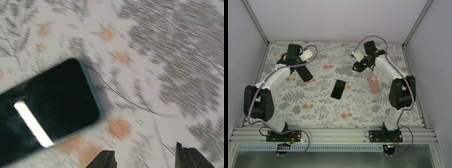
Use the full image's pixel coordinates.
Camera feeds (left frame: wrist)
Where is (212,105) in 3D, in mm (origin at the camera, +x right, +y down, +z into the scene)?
(91, 19, 207)

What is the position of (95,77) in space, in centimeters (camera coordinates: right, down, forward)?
(-1.6, -0.6, 24.1)

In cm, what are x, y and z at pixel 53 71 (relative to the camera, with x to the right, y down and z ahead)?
(-5.5, -1.2, 24.3)

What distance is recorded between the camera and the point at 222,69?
8.15 inches

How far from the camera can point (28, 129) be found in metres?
0.247

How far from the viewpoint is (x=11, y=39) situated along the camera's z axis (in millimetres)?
271

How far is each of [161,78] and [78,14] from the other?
0.356 feet

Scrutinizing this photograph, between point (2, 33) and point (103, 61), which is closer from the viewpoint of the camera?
point (103, 61)

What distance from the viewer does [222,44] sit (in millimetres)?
209

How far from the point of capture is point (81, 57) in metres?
0.247

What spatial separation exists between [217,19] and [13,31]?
211 millimetres

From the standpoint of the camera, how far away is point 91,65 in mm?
243

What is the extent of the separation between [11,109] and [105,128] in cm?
9.7

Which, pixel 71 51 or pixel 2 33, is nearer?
pixel 71 51

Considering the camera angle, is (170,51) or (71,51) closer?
(170,51)

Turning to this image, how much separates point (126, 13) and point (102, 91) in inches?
3.17

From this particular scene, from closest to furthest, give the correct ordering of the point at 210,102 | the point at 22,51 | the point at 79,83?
1. the point at 210,102
2. the point at 79,83
3. the point at 22,51

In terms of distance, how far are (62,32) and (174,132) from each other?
0.151 m

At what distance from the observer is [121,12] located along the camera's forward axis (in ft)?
0.782

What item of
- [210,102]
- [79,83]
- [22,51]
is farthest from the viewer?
[22,51]

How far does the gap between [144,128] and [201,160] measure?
14.9 centimetres

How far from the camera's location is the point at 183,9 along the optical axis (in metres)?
0.221

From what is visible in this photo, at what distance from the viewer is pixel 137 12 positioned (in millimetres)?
234
